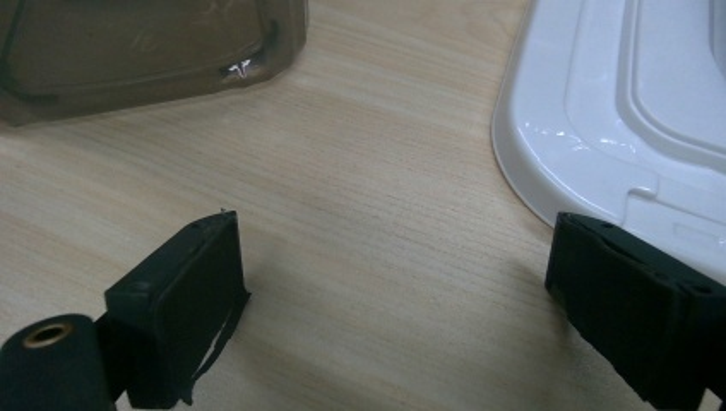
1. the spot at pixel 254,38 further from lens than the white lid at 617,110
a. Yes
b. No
a
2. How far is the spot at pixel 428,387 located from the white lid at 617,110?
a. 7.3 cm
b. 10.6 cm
b
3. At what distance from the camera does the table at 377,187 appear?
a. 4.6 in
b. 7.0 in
a
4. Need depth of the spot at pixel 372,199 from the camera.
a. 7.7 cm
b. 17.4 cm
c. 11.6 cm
c
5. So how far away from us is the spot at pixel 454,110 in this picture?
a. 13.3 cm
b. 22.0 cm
a
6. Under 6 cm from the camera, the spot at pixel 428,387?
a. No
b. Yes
a
